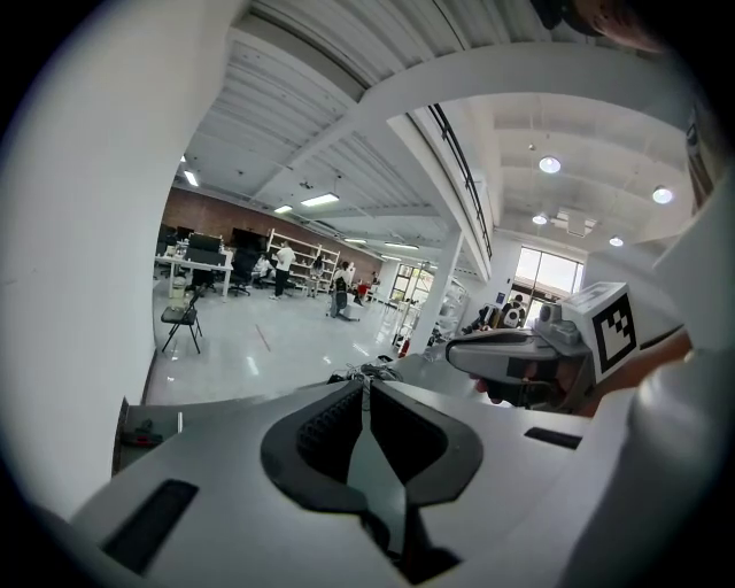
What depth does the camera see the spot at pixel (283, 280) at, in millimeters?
That's 4793 millimeters.
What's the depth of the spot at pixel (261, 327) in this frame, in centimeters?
Depth: 283.1 centimeters.
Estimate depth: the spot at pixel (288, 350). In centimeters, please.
Roughly 245.4 centimeters.
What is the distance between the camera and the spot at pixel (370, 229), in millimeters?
Its depth is about 5297 millimeters.
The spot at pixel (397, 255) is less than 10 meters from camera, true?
yes
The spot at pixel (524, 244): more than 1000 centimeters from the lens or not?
no
